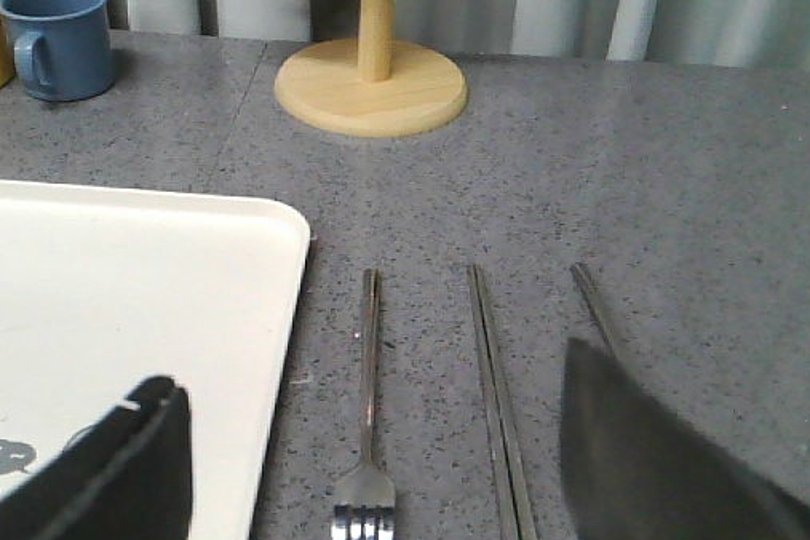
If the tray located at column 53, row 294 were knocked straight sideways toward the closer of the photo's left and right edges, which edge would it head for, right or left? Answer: Left.
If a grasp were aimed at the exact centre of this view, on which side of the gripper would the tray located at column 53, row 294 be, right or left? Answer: Left.
